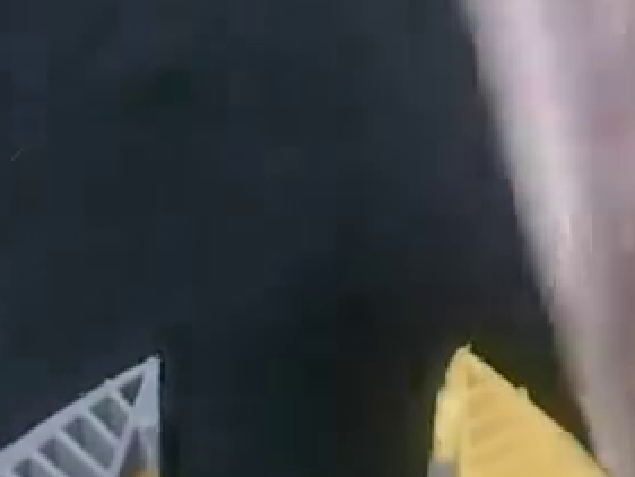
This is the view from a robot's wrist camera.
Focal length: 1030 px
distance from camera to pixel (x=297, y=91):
18 centimeters
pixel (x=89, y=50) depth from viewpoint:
18 centimeters
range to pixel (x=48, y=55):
17 centimeters
